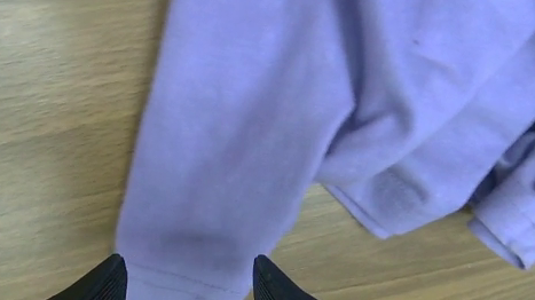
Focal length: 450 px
Measured from the fingertips, the cloth near (379, 65) is 90 mm away.
